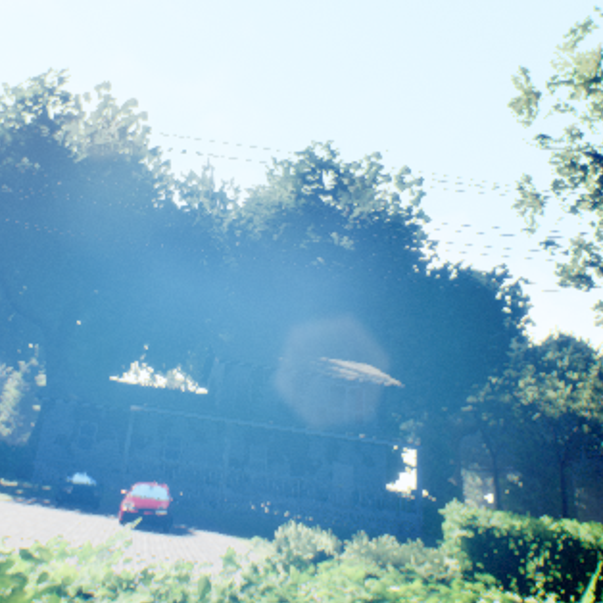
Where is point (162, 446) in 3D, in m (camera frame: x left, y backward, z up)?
(8.30, -35.99, -8.27)

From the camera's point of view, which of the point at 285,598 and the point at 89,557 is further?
the point at 89,557

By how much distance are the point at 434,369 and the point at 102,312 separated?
35318 millimetres

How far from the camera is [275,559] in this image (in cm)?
276

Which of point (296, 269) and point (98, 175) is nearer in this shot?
point (98, 175)

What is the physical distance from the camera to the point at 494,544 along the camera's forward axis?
65.3ft

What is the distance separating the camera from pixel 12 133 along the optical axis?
1882 inches

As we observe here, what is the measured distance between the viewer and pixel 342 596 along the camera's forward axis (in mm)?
2395

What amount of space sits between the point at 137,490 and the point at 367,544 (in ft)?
35.2

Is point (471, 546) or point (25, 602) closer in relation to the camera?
point (25, 602)

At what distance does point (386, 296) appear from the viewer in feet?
202

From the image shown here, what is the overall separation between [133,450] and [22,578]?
3587 centimetres

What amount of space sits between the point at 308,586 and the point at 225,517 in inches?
1542

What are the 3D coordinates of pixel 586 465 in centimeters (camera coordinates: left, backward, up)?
(-3559, -8973, -2039)

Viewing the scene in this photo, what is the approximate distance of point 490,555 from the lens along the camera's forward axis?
19288 millimetres

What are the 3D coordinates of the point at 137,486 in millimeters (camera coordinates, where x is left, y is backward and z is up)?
(6936, -25652, -7543)

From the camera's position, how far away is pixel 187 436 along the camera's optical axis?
1436 inches

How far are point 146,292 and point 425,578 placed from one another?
36.6 m

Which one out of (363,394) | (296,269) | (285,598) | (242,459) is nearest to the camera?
(285,598)

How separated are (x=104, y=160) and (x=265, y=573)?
5323 centimetres

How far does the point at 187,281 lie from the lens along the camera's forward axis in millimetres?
48750

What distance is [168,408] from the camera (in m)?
31.6

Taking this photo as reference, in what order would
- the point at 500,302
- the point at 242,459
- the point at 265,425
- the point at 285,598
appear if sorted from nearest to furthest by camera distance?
the point at 285,598 → the point at 265,425 → the point at 242,459 → the point at 500,302
